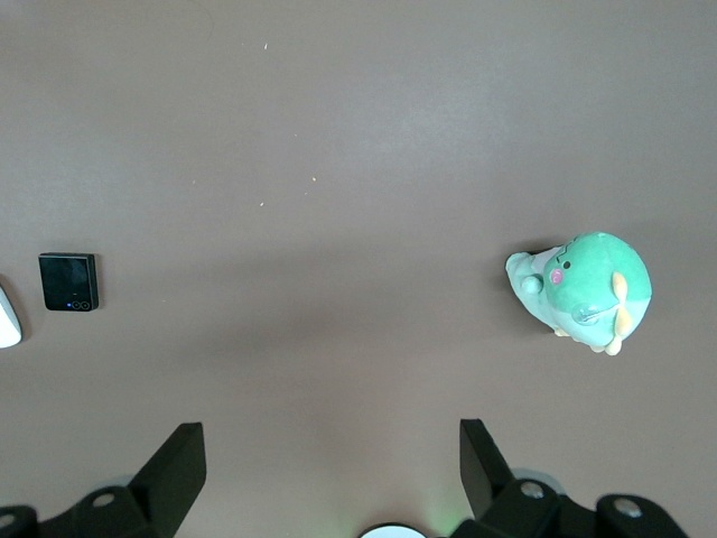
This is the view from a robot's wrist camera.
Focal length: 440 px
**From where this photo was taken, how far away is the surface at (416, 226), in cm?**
60.1 cm

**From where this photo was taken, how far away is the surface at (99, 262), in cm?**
62.5 cm

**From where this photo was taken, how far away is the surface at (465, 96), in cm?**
56.4 cm

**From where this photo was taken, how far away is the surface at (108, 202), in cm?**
60.6 cm

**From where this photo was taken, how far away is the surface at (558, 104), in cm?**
56.2 cm

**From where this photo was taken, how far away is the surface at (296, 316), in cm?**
63.4 cm

